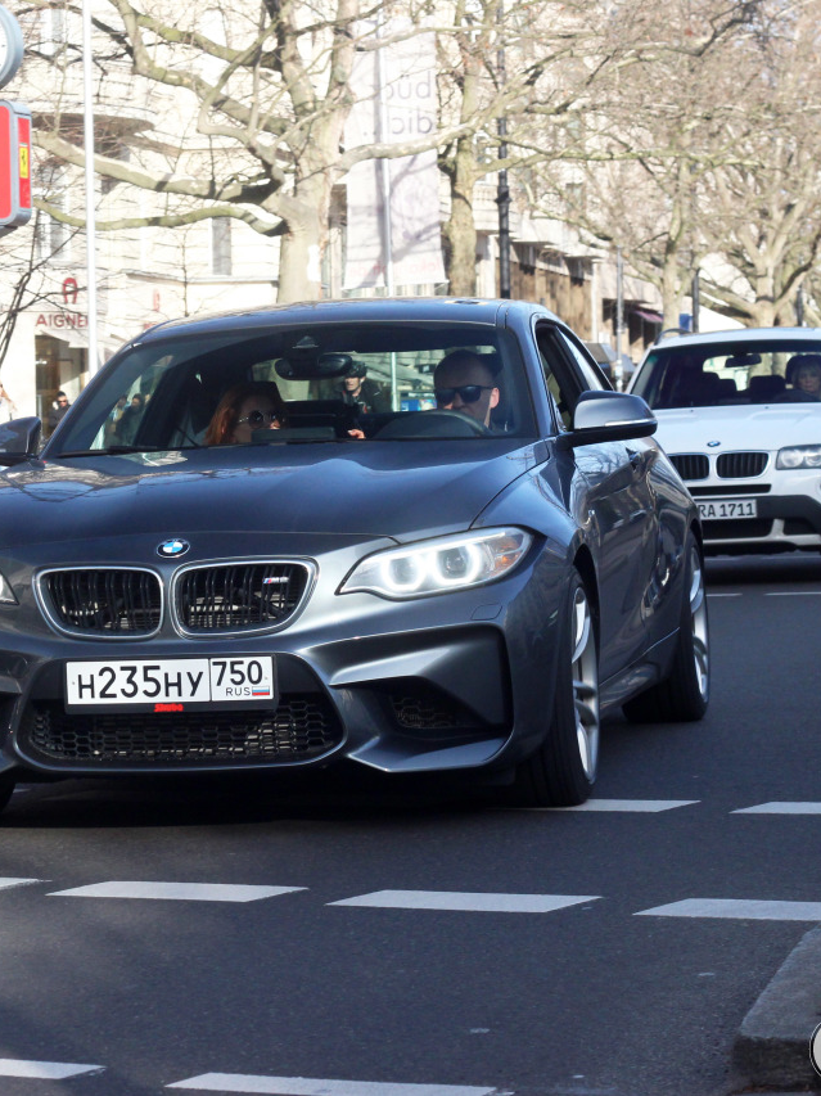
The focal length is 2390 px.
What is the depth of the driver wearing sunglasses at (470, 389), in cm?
810.2
